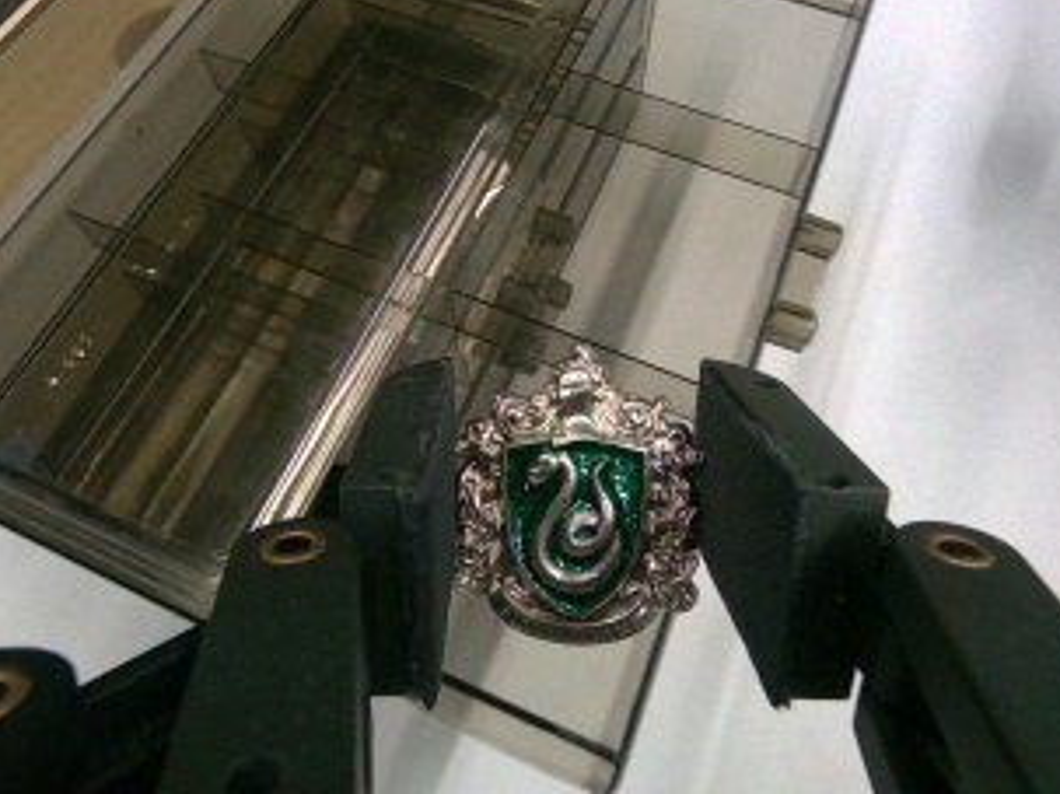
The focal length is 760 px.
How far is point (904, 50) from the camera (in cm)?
31.9
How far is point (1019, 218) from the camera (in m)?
0.28
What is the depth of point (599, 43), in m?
0.22
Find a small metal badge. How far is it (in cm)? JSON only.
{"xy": [578, 456], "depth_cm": 8.7}
